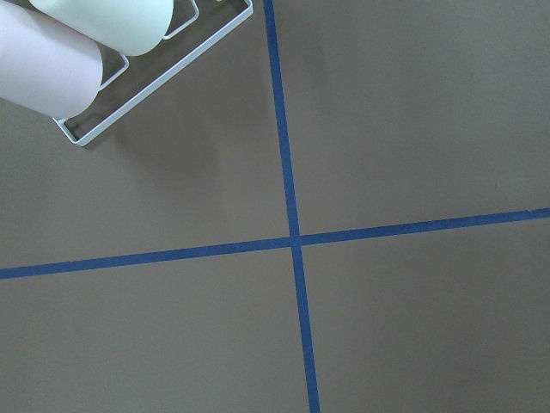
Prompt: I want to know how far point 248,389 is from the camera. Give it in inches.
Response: The depth is 15 in.

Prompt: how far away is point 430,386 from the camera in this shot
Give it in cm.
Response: Close to 39 cm.

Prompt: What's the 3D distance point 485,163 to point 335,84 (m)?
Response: Roughly 0.17 m in a straight line.

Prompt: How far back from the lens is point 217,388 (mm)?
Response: It's 393 mm away.

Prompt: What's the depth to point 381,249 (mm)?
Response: The depth is 396 mm.

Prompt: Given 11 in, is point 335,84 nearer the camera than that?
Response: no

